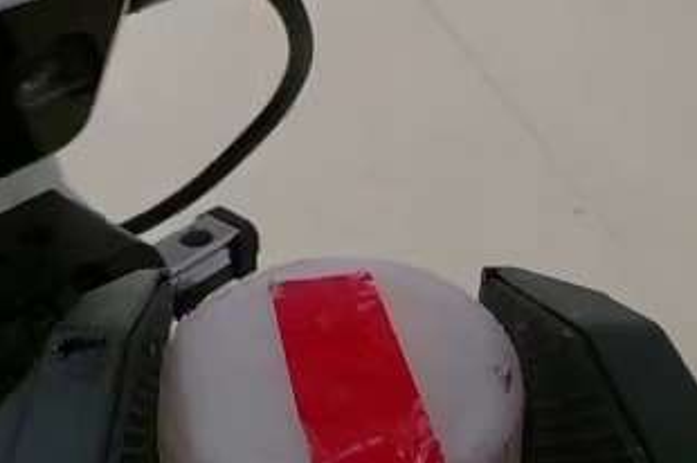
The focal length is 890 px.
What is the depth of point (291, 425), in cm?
8.3
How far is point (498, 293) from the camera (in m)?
0.10
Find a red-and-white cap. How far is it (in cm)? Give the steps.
Position in the image: (340, 452)
Edge pixels: (163, 459), (518, 459)
Apparent size = 518 - 163 = 355 px
Real size: about 3.4 cm
Distance from the camera = focal length * real size / apparent size = 890 * 3.4 / 355 = 8.5 cm
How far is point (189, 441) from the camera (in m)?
0.09
